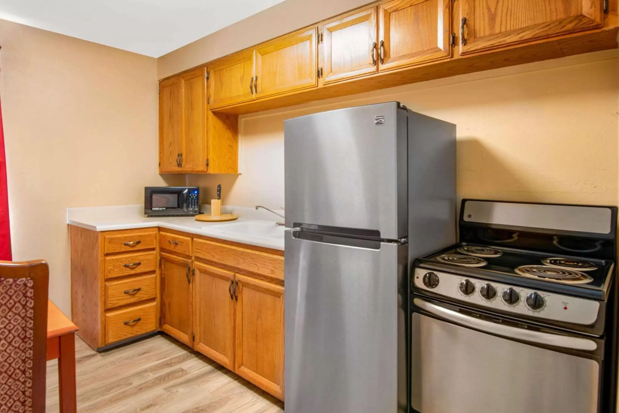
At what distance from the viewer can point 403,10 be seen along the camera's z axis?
1680 mm

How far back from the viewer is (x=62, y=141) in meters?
2.79

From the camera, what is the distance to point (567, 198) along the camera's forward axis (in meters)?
1.52

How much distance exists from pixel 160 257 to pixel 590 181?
265 centimetres

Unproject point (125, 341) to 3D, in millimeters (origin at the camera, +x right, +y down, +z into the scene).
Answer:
(-1336, 979, 2572)

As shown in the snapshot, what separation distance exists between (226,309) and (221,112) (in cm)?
158

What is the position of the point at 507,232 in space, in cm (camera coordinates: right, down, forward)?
(91, 12, 162)

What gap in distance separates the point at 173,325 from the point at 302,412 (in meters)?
1.36

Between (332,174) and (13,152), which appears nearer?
(332,174)

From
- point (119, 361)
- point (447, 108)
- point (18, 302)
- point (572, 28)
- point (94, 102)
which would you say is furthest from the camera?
point (94, 102)

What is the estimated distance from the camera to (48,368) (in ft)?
7.49

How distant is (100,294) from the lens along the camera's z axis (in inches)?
95.8

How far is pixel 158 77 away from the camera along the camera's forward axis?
3.30 metres

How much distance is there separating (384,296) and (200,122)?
2.18 m

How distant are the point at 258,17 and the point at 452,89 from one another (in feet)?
4.51

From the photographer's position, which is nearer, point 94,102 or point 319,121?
point 319,121

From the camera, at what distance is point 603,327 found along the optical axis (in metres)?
0.96

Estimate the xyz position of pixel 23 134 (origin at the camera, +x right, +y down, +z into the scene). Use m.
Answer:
(-2.11, -0.53, 2.61)

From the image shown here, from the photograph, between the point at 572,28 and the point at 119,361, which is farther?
the point at 119,361

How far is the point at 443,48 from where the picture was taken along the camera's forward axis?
156cm

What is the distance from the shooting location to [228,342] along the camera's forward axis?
2119mm

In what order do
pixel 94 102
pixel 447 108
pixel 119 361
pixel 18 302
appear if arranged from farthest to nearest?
pixel 94 102
pixel 119 361
pixel 447 108
pixel 18 302

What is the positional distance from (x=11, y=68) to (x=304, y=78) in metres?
2.18
